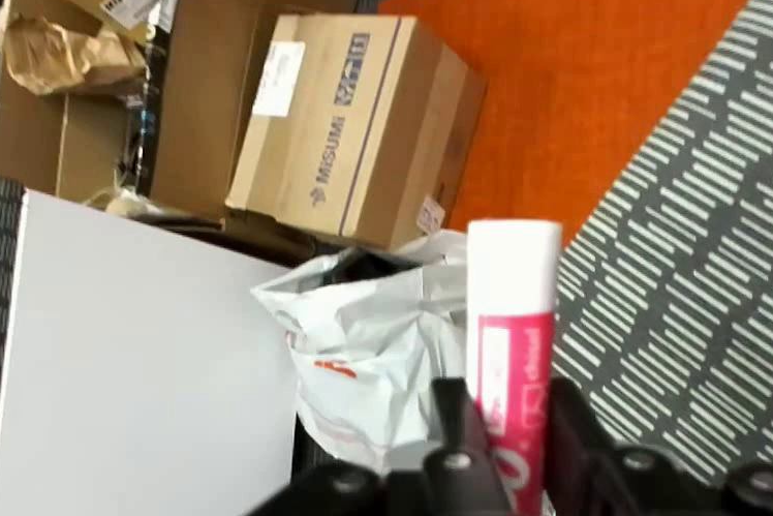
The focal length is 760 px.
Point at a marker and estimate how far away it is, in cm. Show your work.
Position in the image: (509, 353)
Edge pixels: (466, 375), (548, 376)
Span in pixels = √((548 - 466)² + (376 - 375)²) = 82 px
Physical span ≈ 1.6 cm
Depth = focal length · physical span / span in pixels = 760 · 1.6 / 82 = 14.8 cm
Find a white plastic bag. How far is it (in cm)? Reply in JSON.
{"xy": [369, 353], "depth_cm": 90.7}
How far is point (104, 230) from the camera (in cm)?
85.4
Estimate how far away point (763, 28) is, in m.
0.348
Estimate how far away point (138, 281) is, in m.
0.892
